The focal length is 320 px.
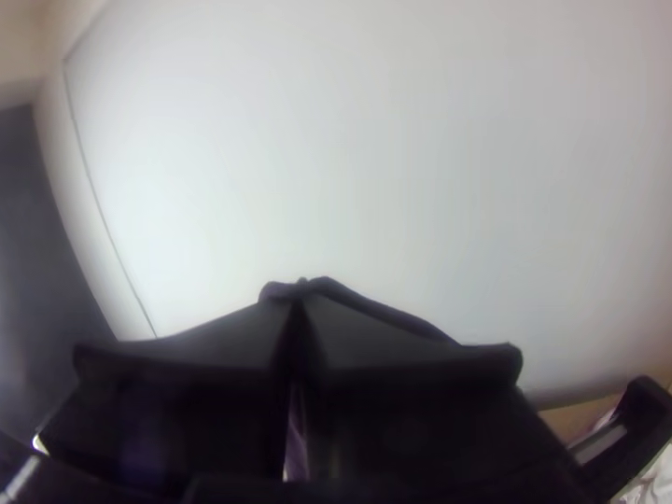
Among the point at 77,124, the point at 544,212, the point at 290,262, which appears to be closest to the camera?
the point at 544,212

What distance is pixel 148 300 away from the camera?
1064 millimetres

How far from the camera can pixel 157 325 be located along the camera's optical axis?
1.11m

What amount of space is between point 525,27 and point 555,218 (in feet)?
1.07

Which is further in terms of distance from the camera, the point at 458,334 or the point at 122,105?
the point at 122,105

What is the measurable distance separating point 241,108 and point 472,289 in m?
0.59

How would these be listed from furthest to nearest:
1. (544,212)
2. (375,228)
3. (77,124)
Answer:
(77,124) > (375,228) > (544,212)

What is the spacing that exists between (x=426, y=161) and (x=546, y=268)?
1.013 feet

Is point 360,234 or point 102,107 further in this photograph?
point 102,107

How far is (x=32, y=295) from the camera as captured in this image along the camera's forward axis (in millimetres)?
1048

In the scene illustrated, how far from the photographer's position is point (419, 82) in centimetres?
46.1

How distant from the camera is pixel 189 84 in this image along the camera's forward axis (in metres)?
0.61

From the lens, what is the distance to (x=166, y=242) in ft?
2.85

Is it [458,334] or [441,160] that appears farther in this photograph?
[458,334]

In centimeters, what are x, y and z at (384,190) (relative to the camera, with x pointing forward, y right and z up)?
(56.5, 8.7, 10.8)

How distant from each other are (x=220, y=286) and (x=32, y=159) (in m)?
1.36

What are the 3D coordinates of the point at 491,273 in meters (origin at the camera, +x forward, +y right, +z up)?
(0.554, 0.293, -0.048)

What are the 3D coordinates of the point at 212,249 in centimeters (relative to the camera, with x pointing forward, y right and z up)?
(79.6, -32.1, 0.2)

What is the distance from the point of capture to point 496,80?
0.41 m

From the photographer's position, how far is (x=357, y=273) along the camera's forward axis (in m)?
0.66

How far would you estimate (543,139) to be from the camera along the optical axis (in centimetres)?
42.4

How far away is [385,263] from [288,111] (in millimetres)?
350

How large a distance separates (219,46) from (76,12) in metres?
0.87
